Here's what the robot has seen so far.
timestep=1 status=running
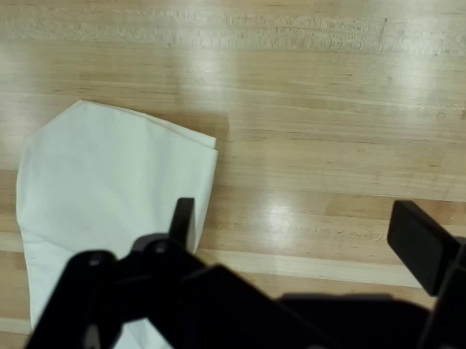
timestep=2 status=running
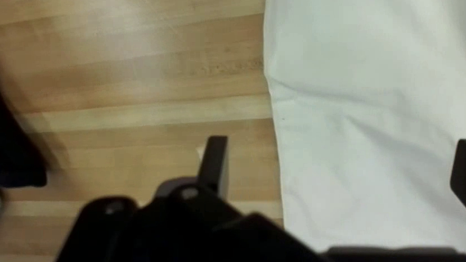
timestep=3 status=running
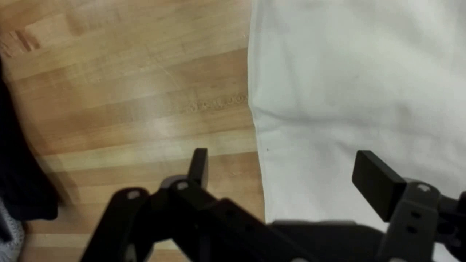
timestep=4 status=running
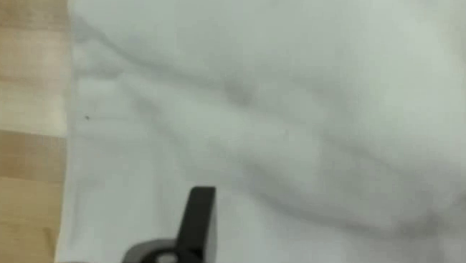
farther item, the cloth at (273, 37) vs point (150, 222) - Point (150, 222)
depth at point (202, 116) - 8.6 in
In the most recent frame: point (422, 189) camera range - 7.5 in
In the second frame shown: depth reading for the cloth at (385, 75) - 13.8 in
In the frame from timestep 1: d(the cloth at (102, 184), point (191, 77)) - 5.7 in
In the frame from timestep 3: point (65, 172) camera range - 14.2 in
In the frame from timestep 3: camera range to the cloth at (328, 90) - 9.5 in
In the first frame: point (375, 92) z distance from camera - 12.2 in
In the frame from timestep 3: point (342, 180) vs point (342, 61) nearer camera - Point (342, 61)
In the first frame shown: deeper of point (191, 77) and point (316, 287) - Point (316, 287)
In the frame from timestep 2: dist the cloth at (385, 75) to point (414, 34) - 1.7 in
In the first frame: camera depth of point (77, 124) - 13.4 in
